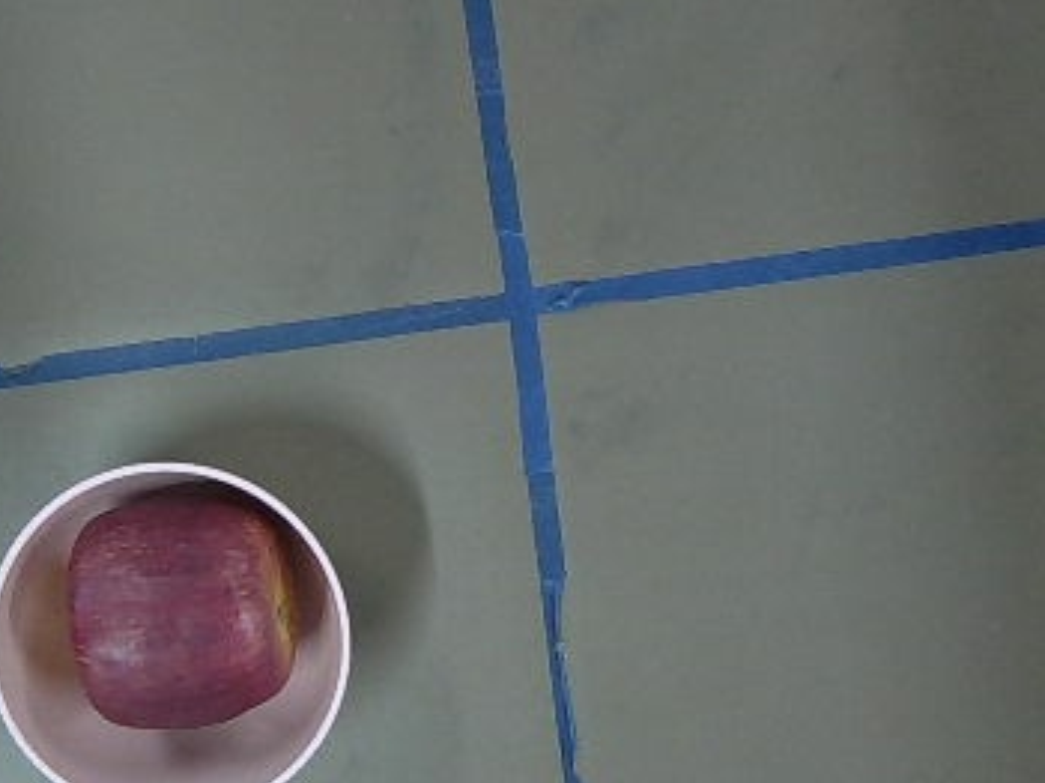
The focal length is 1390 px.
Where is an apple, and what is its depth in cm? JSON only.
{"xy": [183, 623], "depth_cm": 46.1}
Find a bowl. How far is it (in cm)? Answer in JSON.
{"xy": [156, 775], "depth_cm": 49.4}
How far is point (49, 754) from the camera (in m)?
0.48
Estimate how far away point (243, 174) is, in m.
0.50
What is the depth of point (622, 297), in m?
0.50
